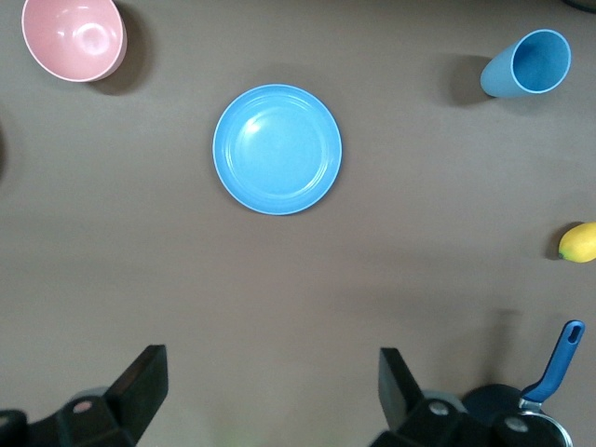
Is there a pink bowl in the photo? Yes, there is a pink bowl.
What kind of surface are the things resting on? A plain greyish-beige surface
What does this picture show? A top-down view of a plain greyish surface with a blue plate, a pink bowl, a blue cup, a yellow lemon-like object and a blue-handled pan, with dark gripper fingers at the bottom edge.
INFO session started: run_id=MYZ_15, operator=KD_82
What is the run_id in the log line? MYZ_15
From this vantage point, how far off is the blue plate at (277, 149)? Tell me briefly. Looks like 22.5 inches.
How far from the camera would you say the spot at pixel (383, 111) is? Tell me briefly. That's 22.5 inches.
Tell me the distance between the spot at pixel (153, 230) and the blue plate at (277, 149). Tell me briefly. About 9.8 inches, straight-line.
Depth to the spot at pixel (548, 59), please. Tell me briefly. It's 19.7 inches away.
